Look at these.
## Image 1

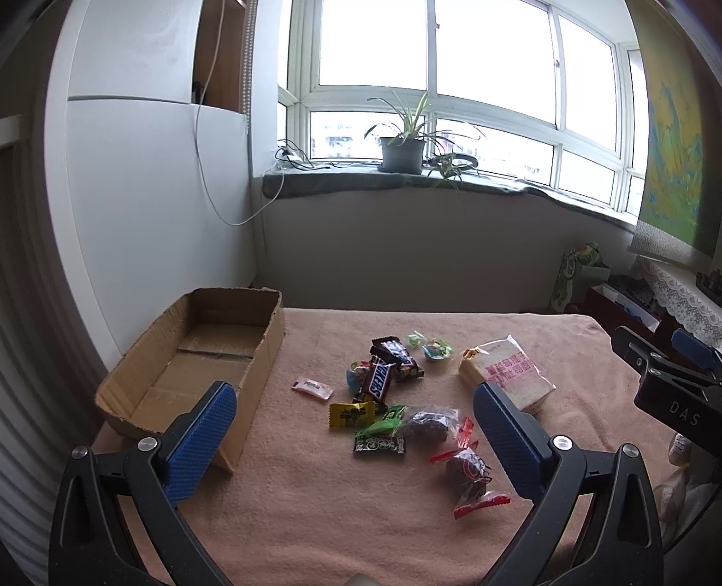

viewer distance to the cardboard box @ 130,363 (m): 0.25
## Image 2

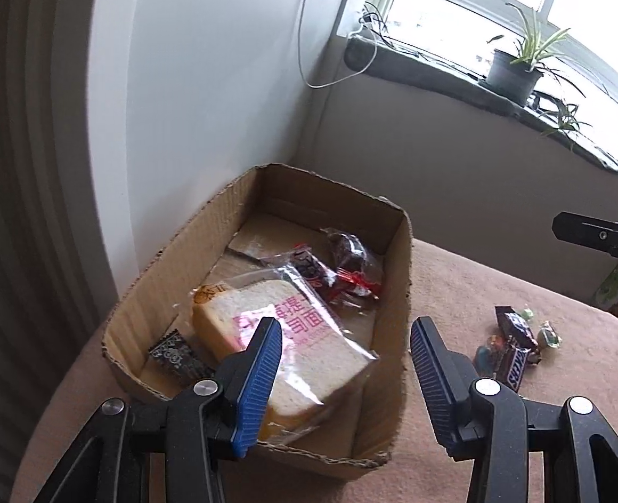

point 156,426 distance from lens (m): 0.07
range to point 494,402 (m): 0.06
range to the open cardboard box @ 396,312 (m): 0.24
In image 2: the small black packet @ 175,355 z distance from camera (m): 0.20
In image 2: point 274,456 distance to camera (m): 0.15
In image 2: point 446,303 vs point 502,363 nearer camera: point 502,363
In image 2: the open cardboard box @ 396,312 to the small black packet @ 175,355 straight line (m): 0.17
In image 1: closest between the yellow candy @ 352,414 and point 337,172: yellow candy @ 352,414
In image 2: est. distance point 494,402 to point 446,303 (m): 0.29
